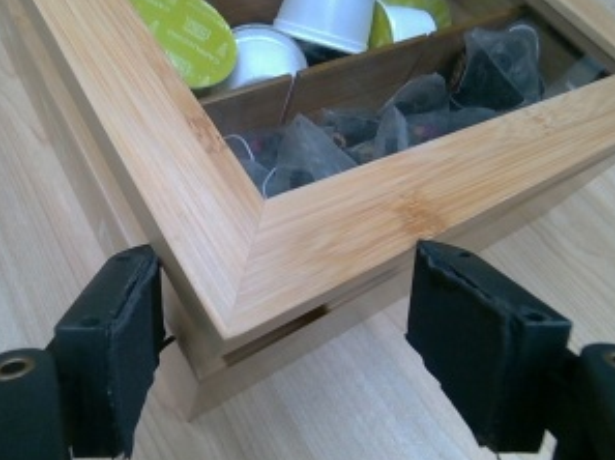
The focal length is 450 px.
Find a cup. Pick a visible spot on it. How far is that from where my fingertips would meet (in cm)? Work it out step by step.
Where the fingertips would meet: at (283, 266), depth ~ 11.2 cm
Cup: at (324, 17), depth ~ 19.6 cm
Ahead = object depth - fingertip depth = 19.6 - 11.2 = 8.4 cm
Right of the fingertips ~ 2.4 cm
Down from the fingertips ~ -10.4 cm
Total distance = sqrt(ahead**2 + right**2 + down**2) = sqrt(8.4**2 + 2.4**2 + (-10.4)**2) = 13.6 cm
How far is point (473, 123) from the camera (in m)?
0.190
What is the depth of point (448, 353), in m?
0.083
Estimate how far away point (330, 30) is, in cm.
19.7
